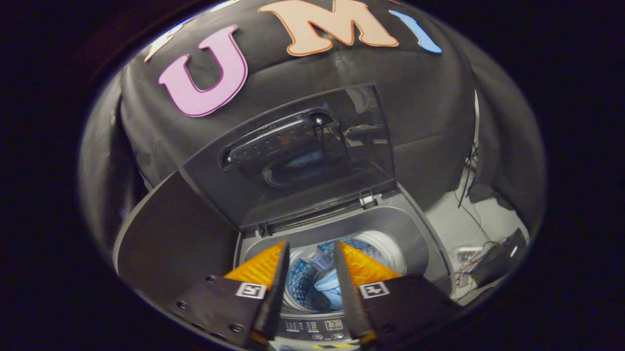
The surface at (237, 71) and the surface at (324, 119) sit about 30.0 centimeters from each other.
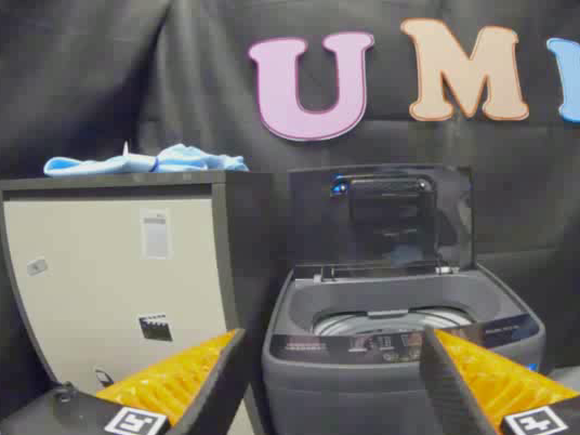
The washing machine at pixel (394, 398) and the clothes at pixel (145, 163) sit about 41.9 centimeters from each other.
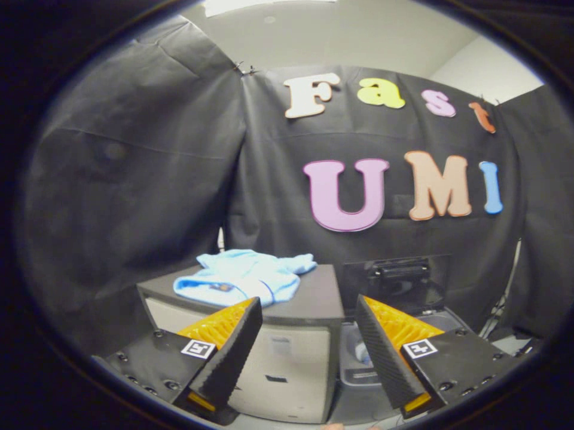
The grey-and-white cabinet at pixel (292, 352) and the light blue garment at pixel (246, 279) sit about 16.0 centimeters from each other.
